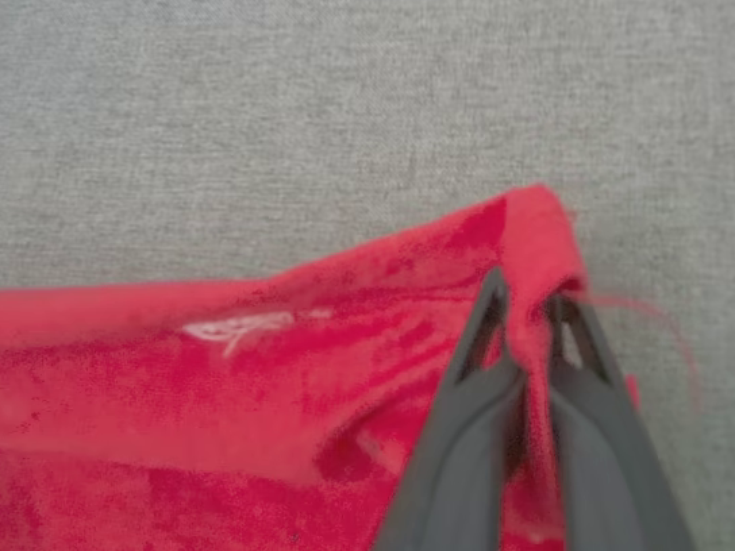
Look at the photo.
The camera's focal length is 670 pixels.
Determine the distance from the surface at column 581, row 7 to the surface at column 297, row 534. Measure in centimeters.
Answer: 14.7 cm
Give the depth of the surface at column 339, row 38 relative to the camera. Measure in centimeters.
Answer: 19.0 cm
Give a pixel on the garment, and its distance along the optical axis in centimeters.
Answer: column 68, row 374, 18.7 cm
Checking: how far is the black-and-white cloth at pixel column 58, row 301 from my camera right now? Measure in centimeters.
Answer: not in view
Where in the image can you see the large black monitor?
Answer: large black monitor not found
